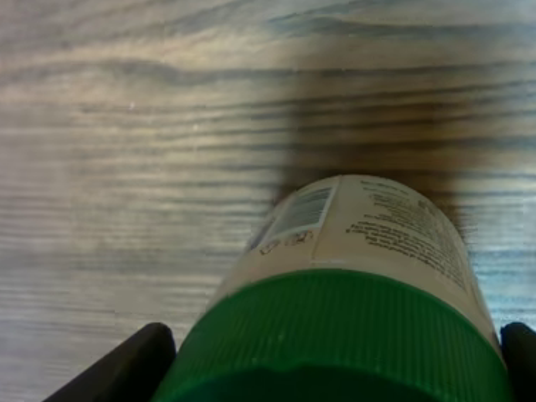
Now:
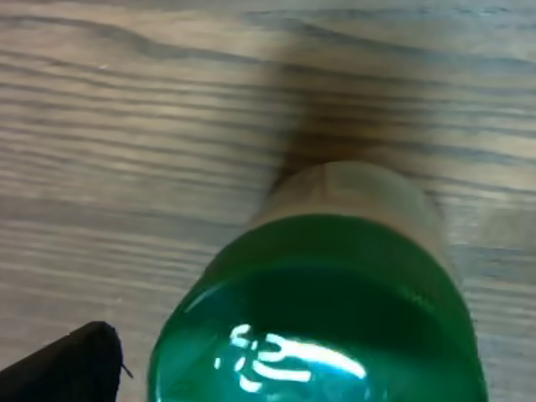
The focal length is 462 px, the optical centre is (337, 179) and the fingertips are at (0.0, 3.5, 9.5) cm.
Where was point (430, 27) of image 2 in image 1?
out of view
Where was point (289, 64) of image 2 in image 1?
[325, 70]
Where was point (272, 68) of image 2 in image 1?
[308, 77]
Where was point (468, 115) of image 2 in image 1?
out of view
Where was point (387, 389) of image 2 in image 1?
out of view
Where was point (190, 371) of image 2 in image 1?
out of view
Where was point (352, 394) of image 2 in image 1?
out of view
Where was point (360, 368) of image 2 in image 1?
out of view
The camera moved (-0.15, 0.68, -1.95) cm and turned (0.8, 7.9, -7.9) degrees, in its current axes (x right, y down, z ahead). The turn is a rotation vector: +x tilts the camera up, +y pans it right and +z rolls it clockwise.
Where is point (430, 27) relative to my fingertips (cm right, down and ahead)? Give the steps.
Match in image 1: out of view, so can't triangulate
Estimated depth: about 14.6 cm
Right of the camera = (x - centre x) * depth / focal length = (430 - 337) * 14.6 / 462 = 2.9 cm
Down from the camera = (y - centre y) * depth / focal length = (27 - 179) * 14.6 / 462 = -4.8 cm
Offset = (right, down, depth) - fingertips = (2.9, -4.8, 14.6) - (0.0, 3.5, 9.5) = (2.9, -8.3, 5.1) cm
If I closed now, would that point be between the fingertips? no
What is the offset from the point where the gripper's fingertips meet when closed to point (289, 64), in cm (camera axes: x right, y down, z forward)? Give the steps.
Match in image 1: (325, 70)
Lens distortion: small, but the parallax is too slight for a reliable depth
Estimated depth: about 15.3 cm
Right of the camera = (x - centre x) * depth / focal length = (289 - 337) * 15.3 / 462 = -1.6 cm
Down from the camera = (y - centre y) * depth / focal length = (64 - 179) * 15.3 / 462 = -3.8 cm
Offset = (right, down, depth) - fingertips = (-1.6, -3.8, 15.3) - (0.0, 3.5, 9.5) = (-1.6, -7.3, 5.8) cm
If I closed now, would that point be between the fingertips? no
